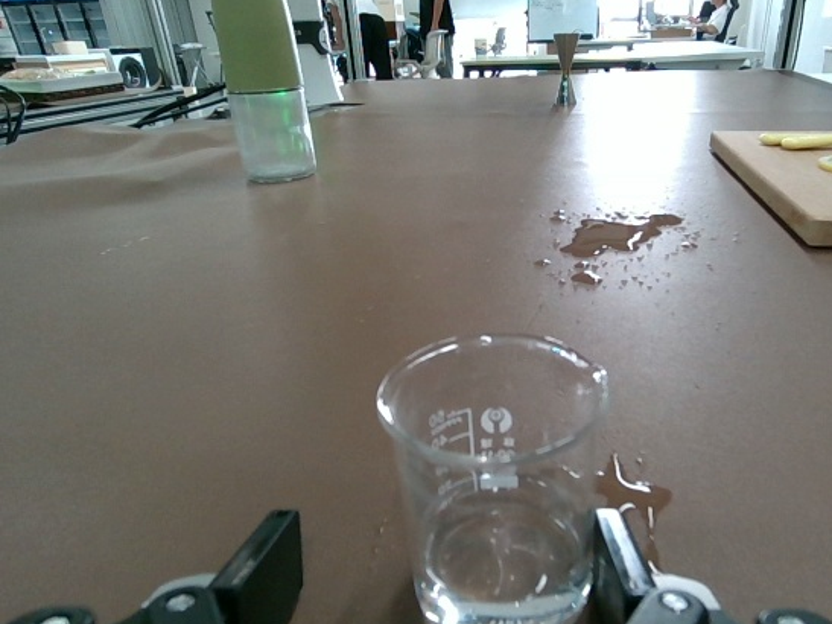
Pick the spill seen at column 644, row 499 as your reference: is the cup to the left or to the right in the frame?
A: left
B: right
A
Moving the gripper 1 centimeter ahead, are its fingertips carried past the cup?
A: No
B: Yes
A
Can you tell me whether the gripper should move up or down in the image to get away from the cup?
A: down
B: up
A
